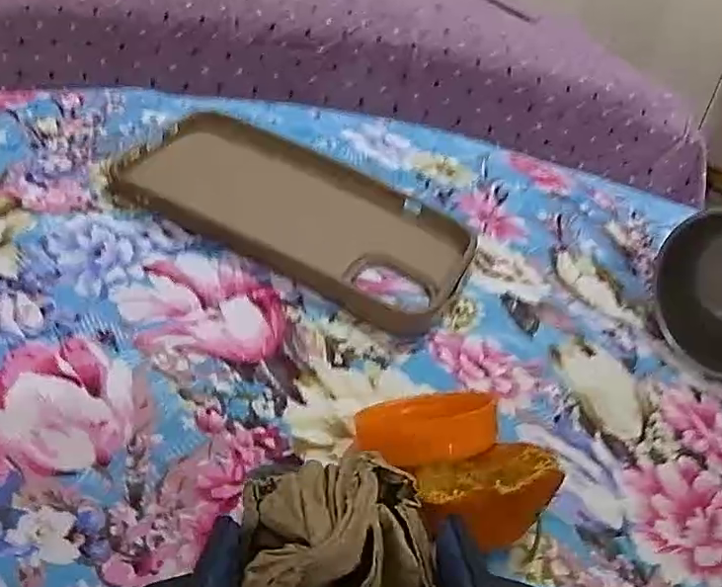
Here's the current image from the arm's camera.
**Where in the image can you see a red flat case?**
I don't see any red flat case in this image.

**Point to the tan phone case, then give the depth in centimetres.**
x=299, y=219, 24.6 centimeters

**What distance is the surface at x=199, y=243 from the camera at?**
22.6 centimeters

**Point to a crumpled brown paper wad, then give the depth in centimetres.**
x=339, y=575, 10.3 centimeters

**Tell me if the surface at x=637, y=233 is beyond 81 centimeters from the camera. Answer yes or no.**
no

